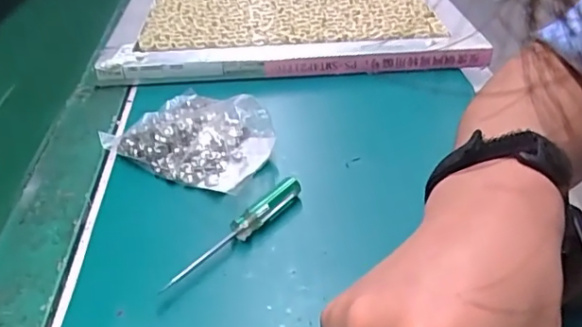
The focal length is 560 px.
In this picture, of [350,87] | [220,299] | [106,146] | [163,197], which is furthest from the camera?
[350,87]

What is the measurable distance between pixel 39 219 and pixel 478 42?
39.7 centimetres

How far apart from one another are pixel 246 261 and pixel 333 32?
29.5 centimetres

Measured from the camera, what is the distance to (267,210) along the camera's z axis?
34.7cm

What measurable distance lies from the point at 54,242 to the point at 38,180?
0.072 m

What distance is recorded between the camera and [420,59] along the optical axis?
0.511m

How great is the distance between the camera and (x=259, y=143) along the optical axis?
1.368 ft

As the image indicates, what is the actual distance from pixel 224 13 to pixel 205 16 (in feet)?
0.066

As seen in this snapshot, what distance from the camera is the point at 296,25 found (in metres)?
0.563

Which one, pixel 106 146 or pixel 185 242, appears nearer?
pixel 185 242

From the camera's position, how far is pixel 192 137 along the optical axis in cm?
41.8

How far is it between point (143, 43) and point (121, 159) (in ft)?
0.534

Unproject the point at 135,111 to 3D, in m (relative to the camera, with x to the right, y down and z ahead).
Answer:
(-0.138, -0.047, 0.499)

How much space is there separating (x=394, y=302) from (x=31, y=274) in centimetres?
22.6

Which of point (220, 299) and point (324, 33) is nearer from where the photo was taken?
point (220, 299)

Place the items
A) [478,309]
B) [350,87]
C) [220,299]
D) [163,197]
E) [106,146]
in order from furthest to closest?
[350,87] > [106,146] > [163,197] > [220,299] > [478,309]

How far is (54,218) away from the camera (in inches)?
14.18

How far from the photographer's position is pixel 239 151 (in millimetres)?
413

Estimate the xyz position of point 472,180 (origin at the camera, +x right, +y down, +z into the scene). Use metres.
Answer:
(0.084, 0.008, 0.259)

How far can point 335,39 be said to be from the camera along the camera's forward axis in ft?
1.759

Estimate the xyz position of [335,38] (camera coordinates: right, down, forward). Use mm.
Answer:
(43, -120, 538)

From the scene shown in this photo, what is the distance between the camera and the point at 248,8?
2.005 ft

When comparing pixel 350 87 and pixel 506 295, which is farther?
pixel 350 87
